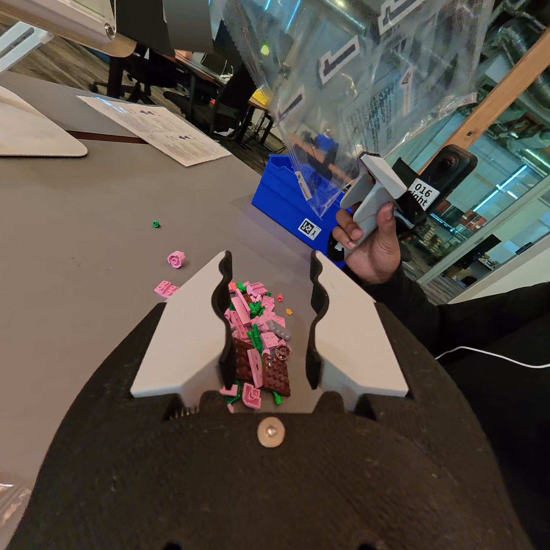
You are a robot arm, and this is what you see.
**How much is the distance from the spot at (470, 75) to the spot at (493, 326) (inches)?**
12.1 in

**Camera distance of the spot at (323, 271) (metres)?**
0.112 m

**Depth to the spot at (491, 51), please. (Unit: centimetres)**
302.3 cm

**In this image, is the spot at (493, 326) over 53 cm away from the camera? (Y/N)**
N

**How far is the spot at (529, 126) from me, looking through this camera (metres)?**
3.943 m

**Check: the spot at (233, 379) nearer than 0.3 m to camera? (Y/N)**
Y

